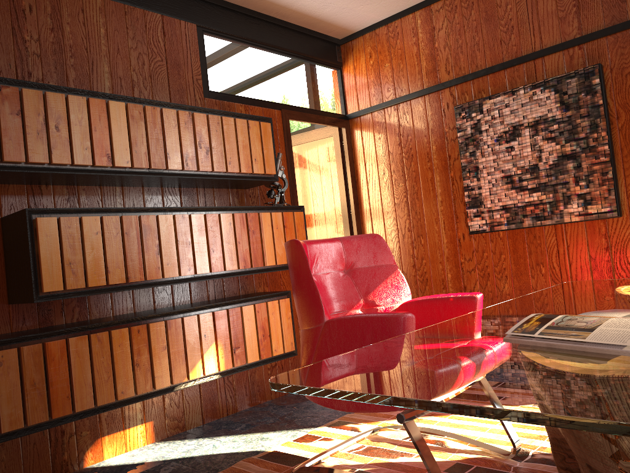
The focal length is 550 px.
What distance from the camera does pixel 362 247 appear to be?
98.7 inches

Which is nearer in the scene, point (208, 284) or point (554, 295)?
point (554, 295)

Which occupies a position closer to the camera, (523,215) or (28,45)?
(28,45)

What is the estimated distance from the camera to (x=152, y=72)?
3.09 m

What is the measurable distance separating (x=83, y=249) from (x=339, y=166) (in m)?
2.40

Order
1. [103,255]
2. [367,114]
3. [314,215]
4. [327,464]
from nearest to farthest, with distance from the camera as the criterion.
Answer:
[327,464] < [103,255] < [367,114] < [314,215]

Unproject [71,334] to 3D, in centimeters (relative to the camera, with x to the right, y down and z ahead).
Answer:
(-104, 42, 233)

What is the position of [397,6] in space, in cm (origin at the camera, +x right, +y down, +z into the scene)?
(58, -163, 388)

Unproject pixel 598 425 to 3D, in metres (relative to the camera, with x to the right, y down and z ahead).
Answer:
(0.35, 0.24, 0.68)

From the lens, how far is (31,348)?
218 centimetres

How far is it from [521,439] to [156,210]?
6.46 feet

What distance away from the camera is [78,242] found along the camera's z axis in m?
2.37

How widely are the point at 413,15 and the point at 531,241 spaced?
1817 mm

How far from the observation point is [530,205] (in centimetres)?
335

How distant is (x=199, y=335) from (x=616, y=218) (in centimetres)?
239

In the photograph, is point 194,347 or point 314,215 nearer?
point 194,347

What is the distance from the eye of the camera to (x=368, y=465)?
2.24 metres

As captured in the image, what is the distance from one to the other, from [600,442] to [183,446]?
2237 mm

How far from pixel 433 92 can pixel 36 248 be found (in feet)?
9.03

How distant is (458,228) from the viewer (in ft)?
12.3

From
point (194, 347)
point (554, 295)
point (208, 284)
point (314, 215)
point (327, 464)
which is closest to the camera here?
point (554, 295)

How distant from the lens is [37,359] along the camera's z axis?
220 centimetres

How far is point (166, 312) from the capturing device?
266 cm
